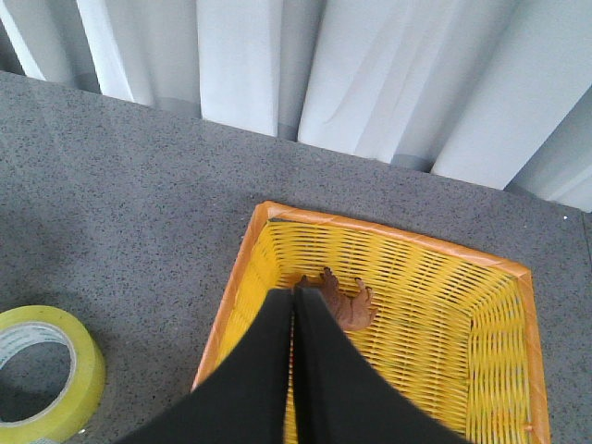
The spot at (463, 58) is 15.4 centimeters above the tabletop.
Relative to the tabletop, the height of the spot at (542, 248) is 0.0 centimeters.
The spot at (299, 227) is 5.5 centimeters above the tabletop.
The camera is 45.1 centimeters above the tabletop.
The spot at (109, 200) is 0.0 centimeters above the tabletop.
